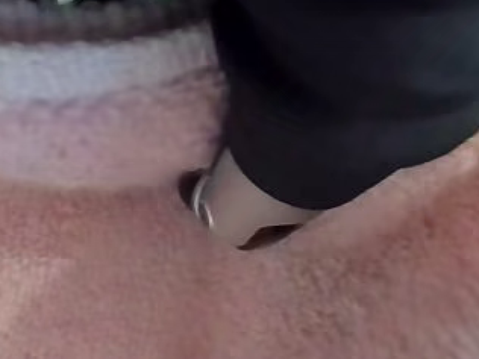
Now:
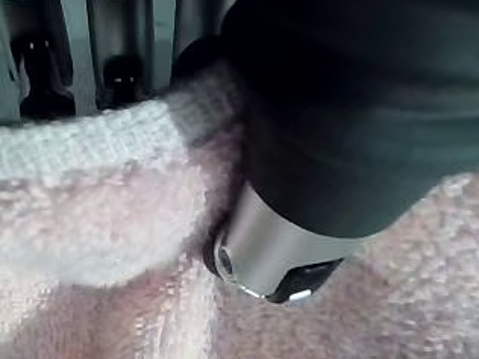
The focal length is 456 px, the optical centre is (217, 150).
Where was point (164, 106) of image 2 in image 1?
moved
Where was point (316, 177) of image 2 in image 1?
on the gripper
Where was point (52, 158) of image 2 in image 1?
moved
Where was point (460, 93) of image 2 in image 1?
on the gripper
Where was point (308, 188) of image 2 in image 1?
on the gripper
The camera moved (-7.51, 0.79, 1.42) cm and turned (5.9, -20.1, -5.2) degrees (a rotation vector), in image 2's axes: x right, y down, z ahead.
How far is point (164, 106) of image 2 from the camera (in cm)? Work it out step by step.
In image 1: it moved, so can't triangulate
Depth by eye: about 8.0 cm
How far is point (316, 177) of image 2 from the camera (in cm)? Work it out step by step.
In image 1: it moves with the camera, so can't triangulate
Depth by eye: about 6.3 cm
